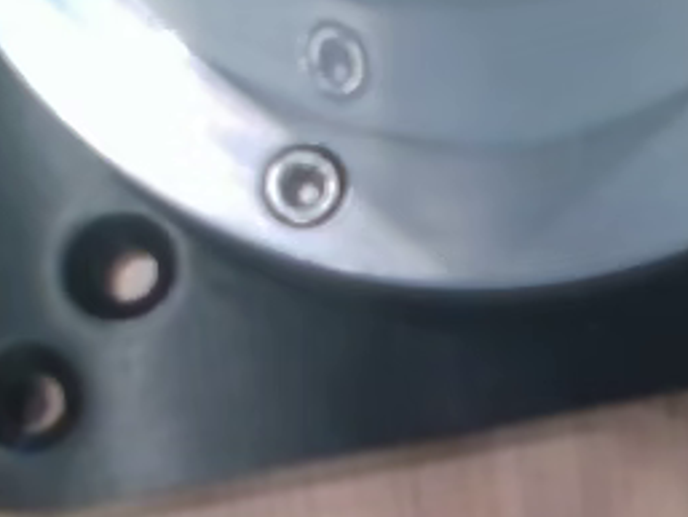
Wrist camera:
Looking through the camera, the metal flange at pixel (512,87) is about twelve centimetres away.
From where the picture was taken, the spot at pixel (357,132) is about fifteen centimetres away.
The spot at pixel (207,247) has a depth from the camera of seventeen centimetres.
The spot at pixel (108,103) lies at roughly seventeen centimetres from the camera.
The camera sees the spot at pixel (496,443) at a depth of eighteen centimetres.
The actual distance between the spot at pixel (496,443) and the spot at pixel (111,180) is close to five centimetres.
